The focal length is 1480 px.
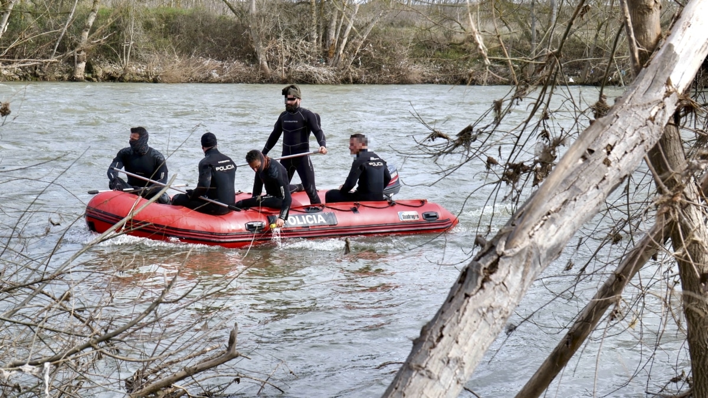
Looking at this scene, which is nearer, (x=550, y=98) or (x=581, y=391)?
(x=550, y=98)

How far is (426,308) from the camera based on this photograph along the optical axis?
1354cm

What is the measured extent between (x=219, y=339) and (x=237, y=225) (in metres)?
6.06

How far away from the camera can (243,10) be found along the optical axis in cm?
5797

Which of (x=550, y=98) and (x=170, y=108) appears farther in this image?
(x=170, y=108)

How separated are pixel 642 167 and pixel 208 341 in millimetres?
13391

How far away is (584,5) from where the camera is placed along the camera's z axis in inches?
253

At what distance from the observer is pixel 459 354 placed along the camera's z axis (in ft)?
11.8

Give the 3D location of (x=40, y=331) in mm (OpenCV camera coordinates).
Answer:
(-1303, 552, 6152)

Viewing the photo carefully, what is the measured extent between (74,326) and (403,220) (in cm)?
1262

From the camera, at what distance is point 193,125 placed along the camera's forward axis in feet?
112

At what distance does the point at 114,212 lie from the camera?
15.8 metres

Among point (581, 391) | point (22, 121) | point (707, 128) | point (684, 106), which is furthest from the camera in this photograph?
point (22, 121)

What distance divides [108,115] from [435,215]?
18801 millimetres

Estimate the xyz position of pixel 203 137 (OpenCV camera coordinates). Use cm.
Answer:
(-165, -67, 1622)

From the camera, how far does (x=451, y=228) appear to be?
749 inches

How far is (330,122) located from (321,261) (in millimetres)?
19682

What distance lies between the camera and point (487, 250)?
12.9ft

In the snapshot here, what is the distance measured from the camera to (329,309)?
13.3 meters

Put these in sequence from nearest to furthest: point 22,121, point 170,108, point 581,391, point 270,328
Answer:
point 581,391, point 270,328, point 22,121, point 170,108

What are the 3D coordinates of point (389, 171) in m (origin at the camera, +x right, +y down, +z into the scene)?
(0.44, -0.35, 18.44)

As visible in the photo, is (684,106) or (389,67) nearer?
(684,106)

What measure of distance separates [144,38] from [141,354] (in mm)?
45361
